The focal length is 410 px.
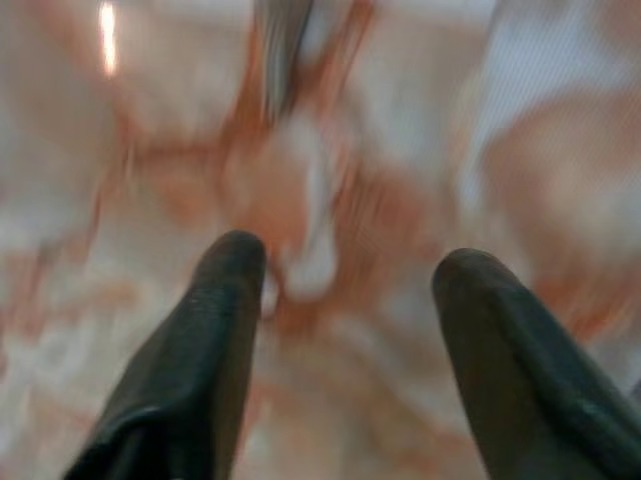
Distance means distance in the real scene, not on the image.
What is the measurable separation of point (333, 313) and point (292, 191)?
0.192 ft

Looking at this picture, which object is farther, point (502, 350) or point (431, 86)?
point (431, 86)

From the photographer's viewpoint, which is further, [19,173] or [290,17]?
[19,173]

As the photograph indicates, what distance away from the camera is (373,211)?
148 mm

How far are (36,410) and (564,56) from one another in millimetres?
337

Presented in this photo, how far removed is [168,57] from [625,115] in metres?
0.142

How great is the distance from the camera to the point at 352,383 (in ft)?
0.644

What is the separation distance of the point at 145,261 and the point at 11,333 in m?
0.117

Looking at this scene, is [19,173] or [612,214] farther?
[19,173]

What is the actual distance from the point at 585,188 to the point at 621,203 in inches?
0.50

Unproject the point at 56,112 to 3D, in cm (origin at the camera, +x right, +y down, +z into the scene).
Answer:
(-10.1, -4.8, 15.2)

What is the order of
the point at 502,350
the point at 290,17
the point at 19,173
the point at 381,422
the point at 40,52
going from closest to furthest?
the point at 502,350
the point at 290,17
the point at 40,52
the point at 19,173
the point at 381,422

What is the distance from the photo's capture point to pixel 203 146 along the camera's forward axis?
0.483ft

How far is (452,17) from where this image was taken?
113 mm

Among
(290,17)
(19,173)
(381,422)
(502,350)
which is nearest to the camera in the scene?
(502,350)

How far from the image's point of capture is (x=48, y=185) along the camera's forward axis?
0.170 metres

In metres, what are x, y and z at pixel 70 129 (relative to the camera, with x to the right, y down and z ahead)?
(-0.097, -0.042, 0.155)

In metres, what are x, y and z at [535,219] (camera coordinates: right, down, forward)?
(0.073, -0.006, 0.137)

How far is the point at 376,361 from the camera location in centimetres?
18.5

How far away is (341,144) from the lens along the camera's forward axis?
13.7cm

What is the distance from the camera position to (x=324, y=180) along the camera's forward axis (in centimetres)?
14.5

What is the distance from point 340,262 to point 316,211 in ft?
0.078

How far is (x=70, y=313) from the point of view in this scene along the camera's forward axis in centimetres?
20.9
